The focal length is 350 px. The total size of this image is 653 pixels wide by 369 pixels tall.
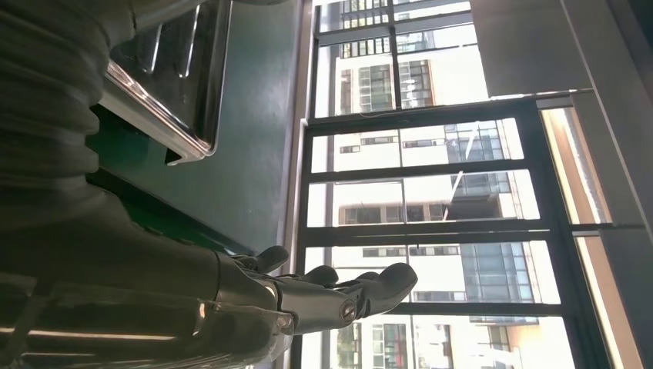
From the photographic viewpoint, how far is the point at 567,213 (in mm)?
1649

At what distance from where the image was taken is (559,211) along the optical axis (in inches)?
65.46

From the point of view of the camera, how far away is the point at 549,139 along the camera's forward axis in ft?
5.765

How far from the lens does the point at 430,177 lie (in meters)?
1.912

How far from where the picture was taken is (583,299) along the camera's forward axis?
1539mm
